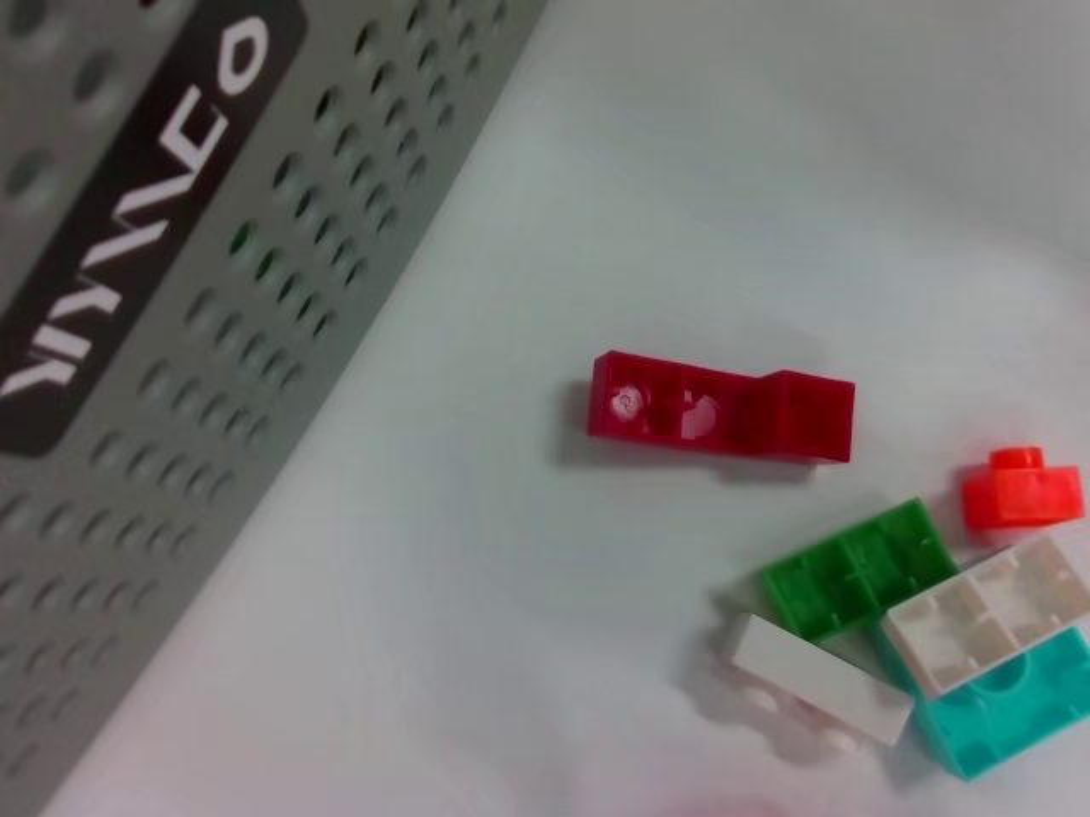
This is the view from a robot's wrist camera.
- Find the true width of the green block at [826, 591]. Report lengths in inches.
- 0.6 in
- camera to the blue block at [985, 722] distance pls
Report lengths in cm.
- 18.6 cm
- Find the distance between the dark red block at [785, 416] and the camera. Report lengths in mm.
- 197 mm
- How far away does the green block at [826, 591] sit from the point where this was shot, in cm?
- 19.3 cm
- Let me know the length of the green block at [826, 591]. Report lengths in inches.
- 1.2 in
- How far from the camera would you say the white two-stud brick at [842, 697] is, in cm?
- 18.3 cm
